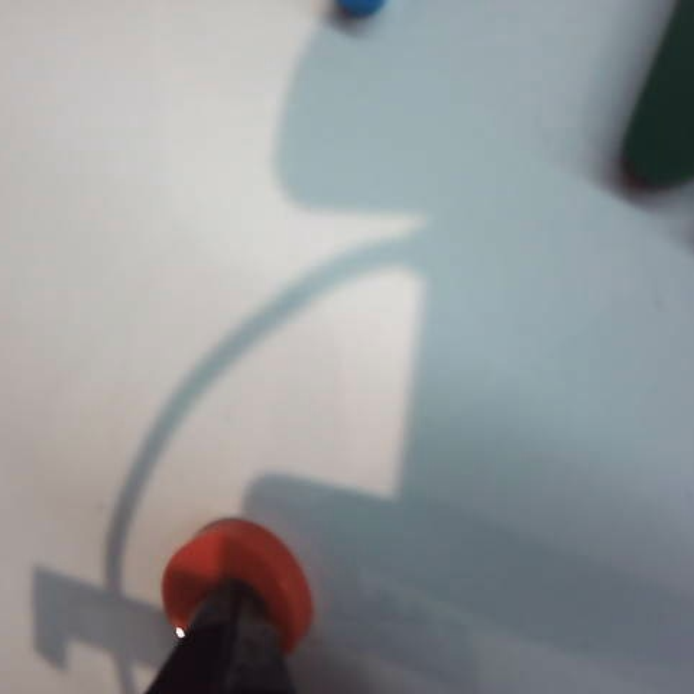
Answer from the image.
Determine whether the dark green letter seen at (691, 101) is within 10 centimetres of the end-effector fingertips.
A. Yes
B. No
A.
